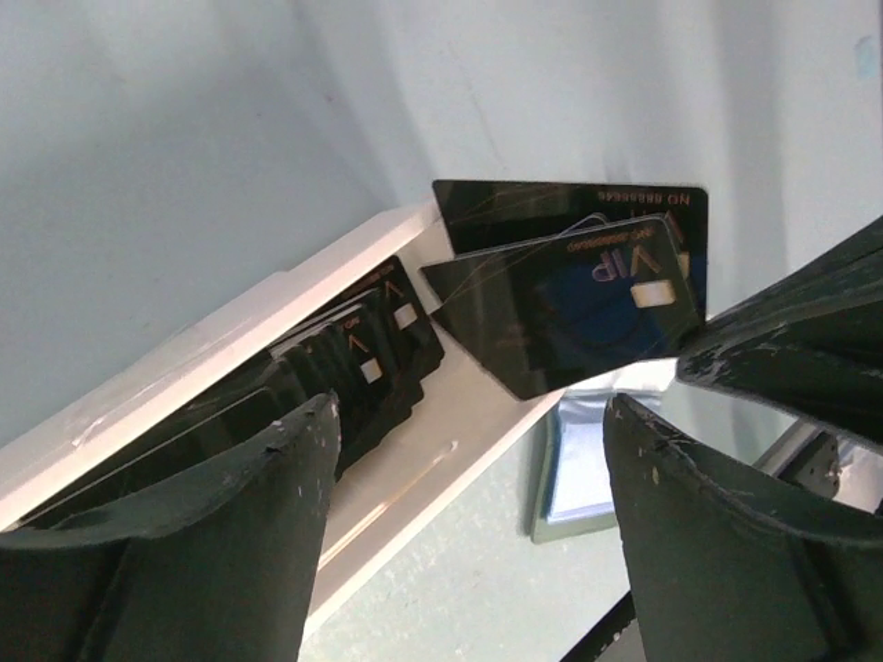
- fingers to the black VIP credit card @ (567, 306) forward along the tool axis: 5 centimeters.
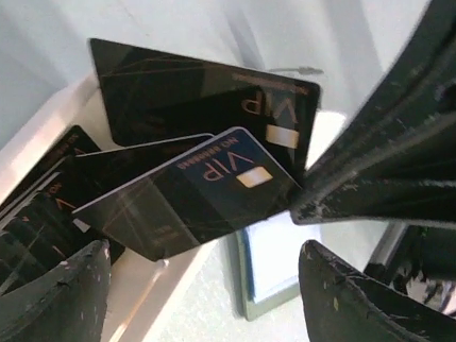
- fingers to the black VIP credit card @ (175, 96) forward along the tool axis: 6 centimeters.
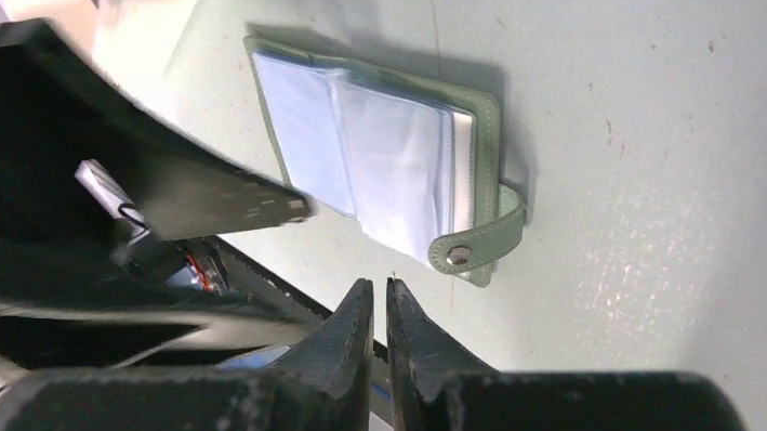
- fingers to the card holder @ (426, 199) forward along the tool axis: 7 centimeters.
